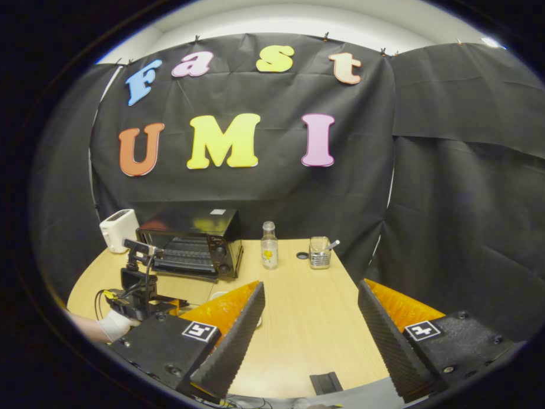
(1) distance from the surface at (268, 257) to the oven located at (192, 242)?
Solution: Measured in 3D, the distance from the surface at (268, 257) to the oven located at (192, 242) is 34.2 cm.
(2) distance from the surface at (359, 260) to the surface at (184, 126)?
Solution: Measured in 3D, the distance from the surface at (359, 260) to the surface at (184, 126) is 134.3 cm.
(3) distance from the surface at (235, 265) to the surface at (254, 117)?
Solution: Measured in 3D, the distance from the surface at (235, 265) to the surface at (254, 117) is 73.2 cm.
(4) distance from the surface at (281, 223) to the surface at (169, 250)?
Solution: Measured in 3D, the distance from the surface at (281, 223) to the surface at (169, 250) is 56.5 cm.
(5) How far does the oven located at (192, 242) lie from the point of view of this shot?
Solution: The camera's distance to the oven located at (192, 242) comes out to 72.3 cm.
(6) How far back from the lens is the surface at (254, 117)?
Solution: Along the camera's viewing axis, the surface at (254, 117) is 81.8 cm out.
